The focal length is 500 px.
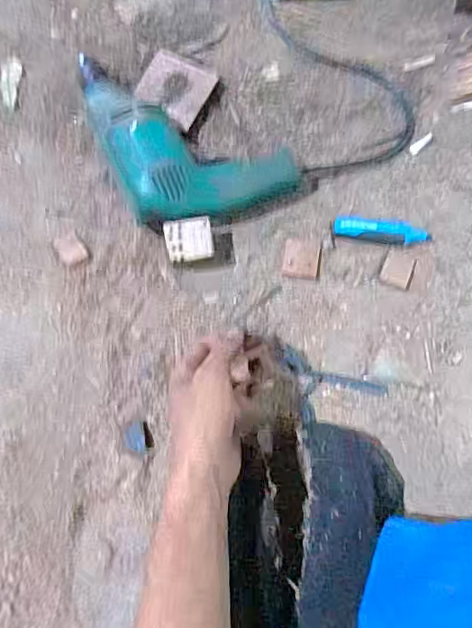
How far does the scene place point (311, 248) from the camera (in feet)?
1.749

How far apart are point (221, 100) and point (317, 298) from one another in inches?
10.15

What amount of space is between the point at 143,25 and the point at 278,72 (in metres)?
0.175

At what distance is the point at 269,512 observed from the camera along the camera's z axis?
418 millimetres

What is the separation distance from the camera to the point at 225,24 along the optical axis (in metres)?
0.608

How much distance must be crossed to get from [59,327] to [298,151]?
0.325 metres

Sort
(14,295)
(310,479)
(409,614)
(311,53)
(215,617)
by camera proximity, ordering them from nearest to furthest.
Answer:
(215,617) < (409,614) < (310,479) < (14,295) < (311,53)

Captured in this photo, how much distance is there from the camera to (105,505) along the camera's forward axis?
1.567 feet

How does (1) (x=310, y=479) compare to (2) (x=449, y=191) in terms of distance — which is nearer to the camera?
(1) (x=310, y=479)

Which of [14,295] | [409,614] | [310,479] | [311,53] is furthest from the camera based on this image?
[311,53]

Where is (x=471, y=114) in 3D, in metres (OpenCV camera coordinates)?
(0.267, -0.226, 0.568)

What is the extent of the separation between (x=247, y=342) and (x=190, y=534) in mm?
181

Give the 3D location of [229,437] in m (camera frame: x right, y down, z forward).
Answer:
(-0.005, 0.094, 0.383)

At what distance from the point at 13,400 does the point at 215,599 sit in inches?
11.43

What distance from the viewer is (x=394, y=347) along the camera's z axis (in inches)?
19.99

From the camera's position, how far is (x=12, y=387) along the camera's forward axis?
1.668 feet

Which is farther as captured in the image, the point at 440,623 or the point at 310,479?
the point at 310,479

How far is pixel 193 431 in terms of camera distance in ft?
1.212

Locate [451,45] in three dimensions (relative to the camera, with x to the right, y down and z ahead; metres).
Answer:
(0.254, -0.316, 0.590)

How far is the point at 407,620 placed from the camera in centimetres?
36.5

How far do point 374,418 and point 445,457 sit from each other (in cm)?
7.6

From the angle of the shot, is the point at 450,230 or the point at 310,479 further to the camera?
the point at 450,230

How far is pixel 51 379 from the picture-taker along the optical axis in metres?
0.508
